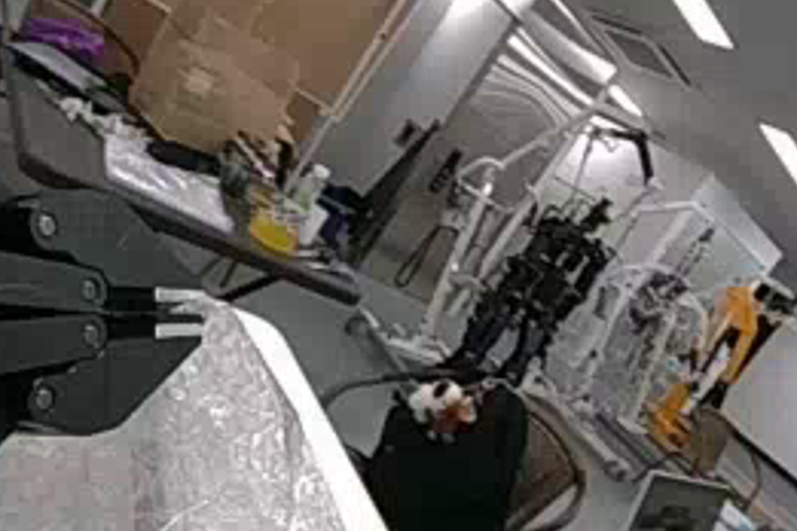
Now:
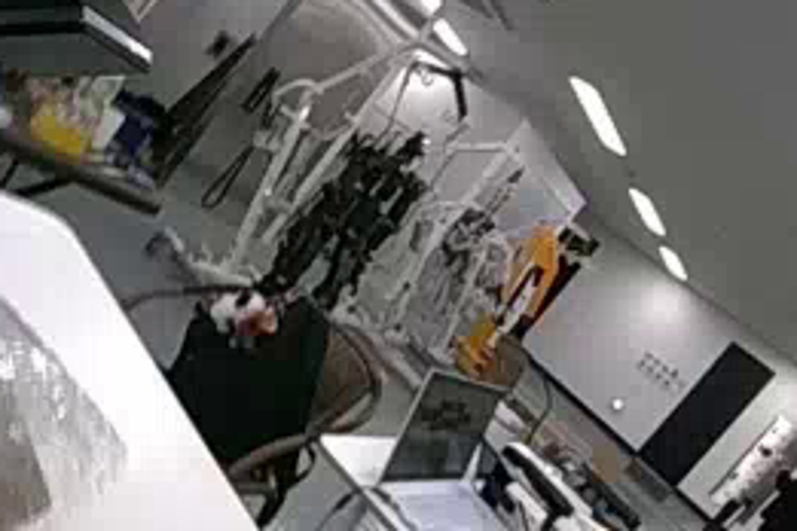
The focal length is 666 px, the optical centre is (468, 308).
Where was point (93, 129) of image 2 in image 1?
[300, 227]
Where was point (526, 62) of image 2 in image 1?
[709, 115]
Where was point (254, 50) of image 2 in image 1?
[439, 134]
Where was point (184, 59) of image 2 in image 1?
[377, 150]
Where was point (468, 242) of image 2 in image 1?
[659, 307]
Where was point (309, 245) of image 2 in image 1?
[498, 320]
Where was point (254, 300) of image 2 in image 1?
[452, 389]
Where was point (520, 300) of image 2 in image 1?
[715, 364]
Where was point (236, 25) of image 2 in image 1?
[421, 114]
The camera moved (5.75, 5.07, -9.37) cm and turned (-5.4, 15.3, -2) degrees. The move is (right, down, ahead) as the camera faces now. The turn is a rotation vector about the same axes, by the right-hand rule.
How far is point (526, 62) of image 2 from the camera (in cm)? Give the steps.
Match in image 1: (709, 115)
Lens distortion: small
With the camera's turn undone = (709, 115) rotated by (5.4, -15.3, 2) degrees = (533, 64)
Disparity in x = 533 - 526 = 7 px, too small to triangulate
Depth by eye ≈ 608.1 cm
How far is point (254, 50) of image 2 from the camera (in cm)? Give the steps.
Match in image 1: (439, 134)
Lens distortion: small
With the camera's turn undone = (439, 134) rotated by (5.4, -15.3, 2) degrees = (258, 50)
Disparity in x = 258 - 254 = 4 px, too small to triangulate
Depth by eye ≈ 448.5 cm
